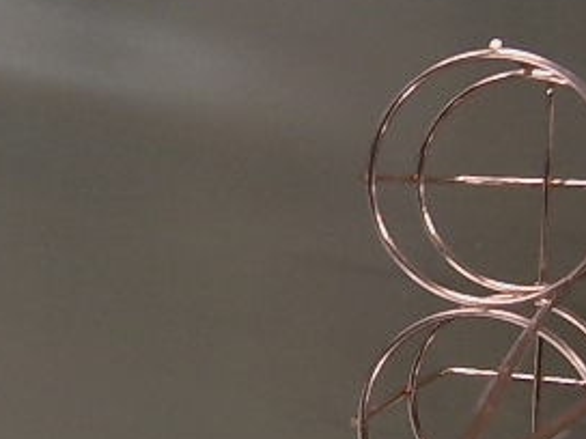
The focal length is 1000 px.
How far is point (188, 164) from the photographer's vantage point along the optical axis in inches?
22.30

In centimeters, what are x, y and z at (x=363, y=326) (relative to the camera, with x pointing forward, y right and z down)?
(53.9, 3.8, 5.8)

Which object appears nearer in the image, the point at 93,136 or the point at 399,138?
the point at 399,138

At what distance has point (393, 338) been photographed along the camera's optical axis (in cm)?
53.6

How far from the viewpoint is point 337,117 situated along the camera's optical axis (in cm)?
54.9

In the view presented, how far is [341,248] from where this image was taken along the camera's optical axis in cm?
54.5

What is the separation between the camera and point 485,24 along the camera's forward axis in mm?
534

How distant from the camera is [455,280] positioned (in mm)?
530

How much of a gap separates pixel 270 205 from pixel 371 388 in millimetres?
114

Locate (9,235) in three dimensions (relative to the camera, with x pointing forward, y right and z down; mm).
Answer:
(587, -162, 10)

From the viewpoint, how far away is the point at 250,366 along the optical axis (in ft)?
1.810

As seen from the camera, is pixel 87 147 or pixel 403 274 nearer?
pixel 403 274

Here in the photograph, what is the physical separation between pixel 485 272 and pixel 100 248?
0.711ft

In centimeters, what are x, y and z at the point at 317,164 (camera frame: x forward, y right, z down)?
(55.0, 1.4, -3.0)

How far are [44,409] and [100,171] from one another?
0.140m

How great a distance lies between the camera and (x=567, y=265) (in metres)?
0.517

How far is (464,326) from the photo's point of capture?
1.731 feet

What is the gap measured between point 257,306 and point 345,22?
0.536 ft

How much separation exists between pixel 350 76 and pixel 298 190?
68mm

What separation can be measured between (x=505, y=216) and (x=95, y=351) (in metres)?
0.241
